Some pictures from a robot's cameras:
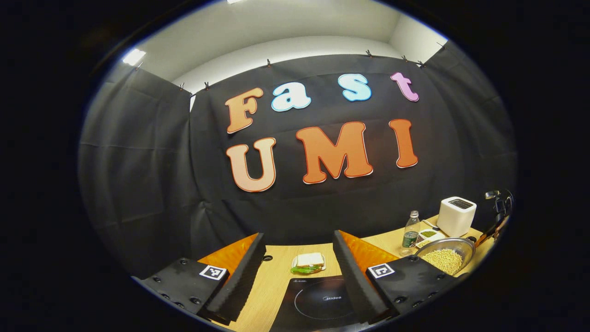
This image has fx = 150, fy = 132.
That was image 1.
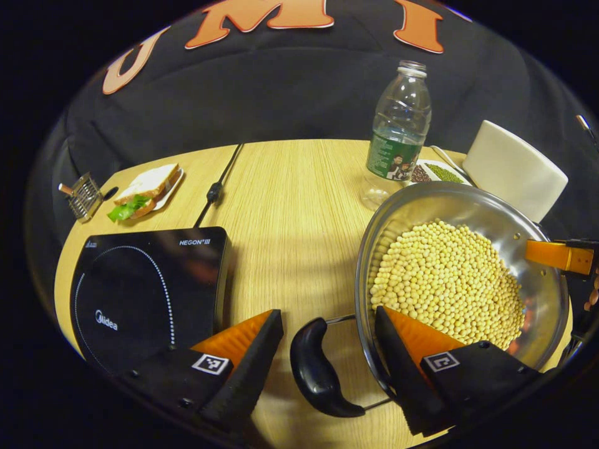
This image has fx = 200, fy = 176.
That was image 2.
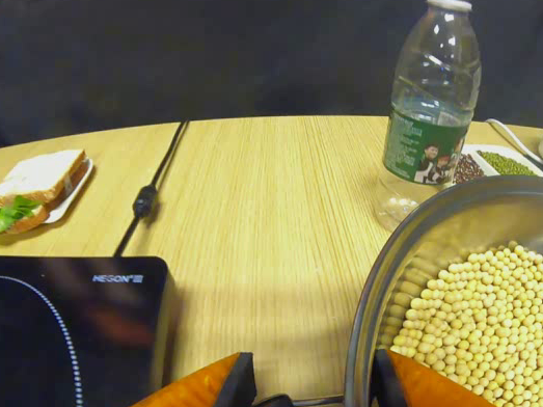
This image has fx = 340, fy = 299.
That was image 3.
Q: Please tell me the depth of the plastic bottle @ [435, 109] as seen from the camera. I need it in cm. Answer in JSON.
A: {"value_cm": 20.1}
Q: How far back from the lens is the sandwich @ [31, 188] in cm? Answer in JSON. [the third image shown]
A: {"value_cm": 28.6}
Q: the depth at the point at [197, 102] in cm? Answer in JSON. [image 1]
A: {"value_cm": 88.5}
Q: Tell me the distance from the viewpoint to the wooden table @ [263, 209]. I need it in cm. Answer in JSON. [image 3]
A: {"value_cm": 31.5}
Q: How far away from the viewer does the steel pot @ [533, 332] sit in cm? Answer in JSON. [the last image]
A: {"value_cm": 14.4}
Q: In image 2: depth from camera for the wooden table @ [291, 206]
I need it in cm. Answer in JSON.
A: {"value_cm": 27.9}
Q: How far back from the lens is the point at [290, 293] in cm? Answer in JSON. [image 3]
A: {"value_cm": 23.4}
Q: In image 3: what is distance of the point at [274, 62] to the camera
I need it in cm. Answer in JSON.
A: {"value_cm": 44.1}
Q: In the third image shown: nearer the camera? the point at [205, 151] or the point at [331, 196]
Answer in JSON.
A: {"value": "point at [331, 196]"}
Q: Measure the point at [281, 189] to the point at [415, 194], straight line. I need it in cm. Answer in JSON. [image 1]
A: {"value_cm": 73.8}
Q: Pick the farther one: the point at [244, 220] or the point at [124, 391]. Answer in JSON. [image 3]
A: {"value": "point at [244, 220]"}
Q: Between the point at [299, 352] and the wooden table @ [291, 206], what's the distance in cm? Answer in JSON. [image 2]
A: {"value_cm": 21.5}
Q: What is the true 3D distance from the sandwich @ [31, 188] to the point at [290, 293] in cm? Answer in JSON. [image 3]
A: {"value_cm": 29.1}
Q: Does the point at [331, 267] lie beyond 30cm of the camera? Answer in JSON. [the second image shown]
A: {"value": false}
